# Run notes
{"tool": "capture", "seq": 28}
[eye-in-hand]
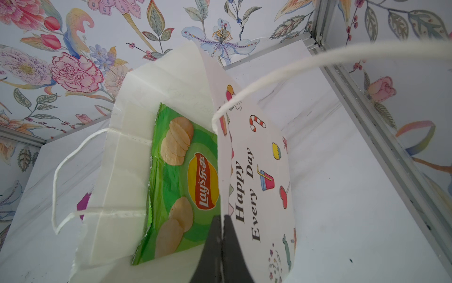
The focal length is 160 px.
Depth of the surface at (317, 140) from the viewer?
0.350m.

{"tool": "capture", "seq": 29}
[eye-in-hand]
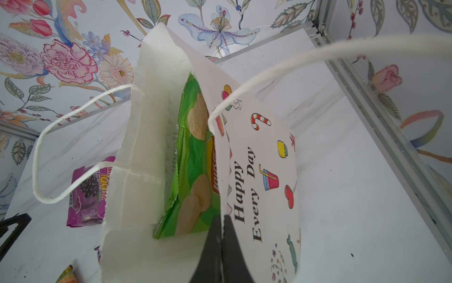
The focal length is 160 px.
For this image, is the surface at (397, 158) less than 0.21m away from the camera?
No.

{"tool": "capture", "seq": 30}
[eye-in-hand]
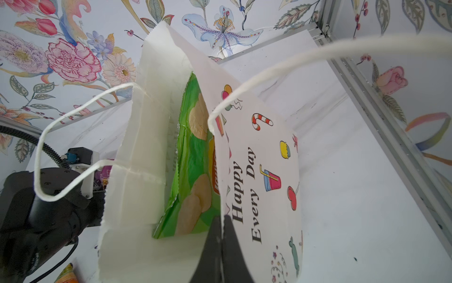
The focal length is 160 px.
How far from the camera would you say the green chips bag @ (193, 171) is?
0.153m.

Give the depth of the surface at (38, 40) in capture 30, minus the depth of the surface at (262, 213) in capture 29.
0.270m.

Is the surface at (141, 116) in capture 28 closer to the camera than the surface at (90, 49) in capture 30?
Yes.

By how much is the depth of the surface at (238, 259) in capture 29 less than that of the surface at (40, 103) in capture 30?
0.525m.

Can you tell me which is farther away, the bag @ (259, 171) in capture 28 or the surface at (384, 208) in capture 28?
The surface at (384, 208) in capture 28.

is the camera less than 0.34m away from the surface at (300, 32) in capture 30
No.

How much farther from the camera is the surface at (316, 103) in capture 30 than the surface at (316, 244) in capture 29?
0.090m.

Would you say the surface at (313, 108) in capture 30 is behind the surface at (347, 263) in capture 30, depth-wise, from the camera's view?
Yes.

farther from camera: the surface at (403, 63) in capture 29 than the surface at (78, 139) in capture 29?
No.

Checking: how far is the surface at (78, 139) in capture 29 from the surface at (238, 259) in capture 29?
0.737m.

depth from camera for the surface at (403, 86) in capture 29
0.305m.

